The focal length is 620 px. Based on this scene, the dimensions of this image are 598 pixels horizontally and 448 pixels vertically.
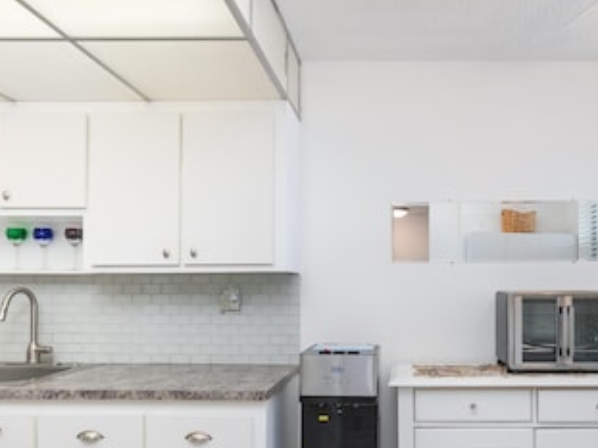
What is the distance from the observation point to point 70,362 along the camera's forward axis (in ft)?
11.1

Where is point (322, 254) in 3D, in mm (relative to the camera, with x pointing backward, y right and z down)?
(-3242, 131, 163)

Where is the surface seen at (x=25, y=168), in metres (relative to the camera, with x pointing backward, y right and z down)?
(-3.18, -1.21, -0.24)

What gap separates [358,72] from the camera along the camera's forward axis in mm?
3296

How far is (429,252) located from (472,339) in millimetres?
502

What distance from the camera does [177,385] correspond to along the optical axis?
2.63 m

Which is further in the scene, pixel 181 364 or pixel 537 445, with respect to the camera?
pixel 181 364

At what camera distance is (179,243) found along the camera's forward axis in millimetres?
2995

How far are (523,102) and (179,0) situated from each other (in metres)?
1.84

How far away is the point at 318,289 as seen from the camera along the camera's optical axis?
127 inches

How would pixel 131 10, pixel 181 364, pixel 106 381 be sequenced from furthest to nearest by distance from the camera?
pixel 181 364
pixel 106 381
pixel 131 10

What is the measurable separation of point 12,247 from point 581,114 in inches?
118

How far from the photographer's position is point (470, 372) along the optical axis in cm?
270

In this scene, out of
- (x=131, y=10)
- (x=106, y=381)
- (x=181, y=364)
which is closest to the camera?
(x=131, y=10)

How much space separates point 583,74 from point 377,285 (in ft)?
5.09

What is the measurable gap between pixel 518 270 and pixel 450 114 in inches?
35.0

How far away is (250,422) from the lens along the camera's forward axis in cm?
247

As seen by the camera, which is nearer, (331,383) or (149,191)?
(331,383)

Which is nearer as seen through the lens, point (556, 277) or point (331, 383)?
point (331, 383)

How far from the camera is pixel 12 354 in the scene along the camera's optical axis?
3439 millimetres

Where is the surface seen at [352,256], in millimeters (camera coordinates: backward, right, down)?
(-3215, 287, 172)

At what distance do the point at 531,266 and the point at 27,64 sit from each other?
2.39 m

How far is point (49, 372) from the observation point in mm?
3305
